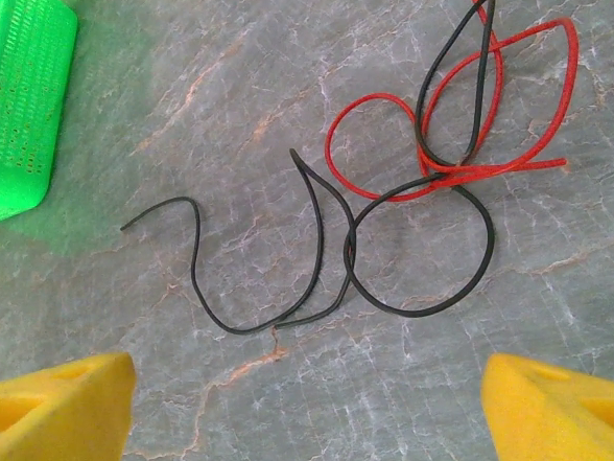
Input: Distance from camera to pixel (540, 114) minus distance to pixel (73, 414): what is it?
Output: 13.1 centimetres
Input: Compute the depth of pixel (9, 92) in camera coordinates.
Output: 48.1 centimetres
Input: i need the depth for pixel (390, 370)
Output: 22.2 centimetres
Input: What's the distance from my viewpoint to pixel (423, 137)?
Output: 23.4 centimetres
Input: What's the as-the-crow-flies distance from pixel (73, 414) to pixel (9, 92)?
Output: 55.4 centimetres
